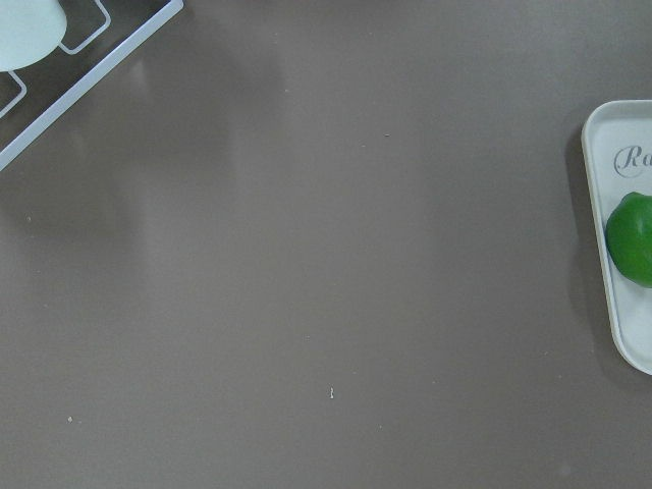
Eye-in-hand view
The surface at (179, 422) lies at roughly 33.4 cm from the camera.
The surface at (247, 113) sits 38.0 cm from the camera.
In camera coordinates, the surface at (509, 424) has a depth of 34.6 cm.
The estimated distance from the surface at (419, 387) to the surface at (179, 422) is 17.3 cm.
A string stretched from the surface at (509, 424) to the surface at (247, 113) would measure 31.0 cm.
